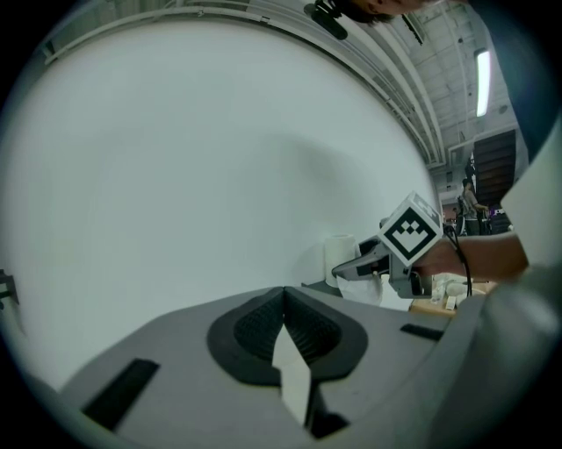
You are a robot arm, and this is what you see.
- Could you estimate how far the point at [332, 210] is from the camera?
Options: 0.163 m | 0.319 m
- 0.319 m
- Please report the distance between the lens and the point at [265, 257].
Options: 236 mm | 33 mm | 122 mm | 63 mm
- 236 mm
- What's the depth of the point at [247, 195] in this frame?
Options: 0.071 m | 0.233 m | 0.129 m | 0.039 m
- 0.233 m
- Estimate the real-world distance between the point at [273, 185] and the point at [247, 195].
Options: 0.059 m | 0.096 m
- 0.059 m
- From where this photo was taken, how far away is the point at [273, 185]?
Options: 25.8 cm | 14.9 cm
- 25.8 cm
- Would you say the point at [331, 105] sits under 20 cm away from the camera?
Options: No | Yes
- No
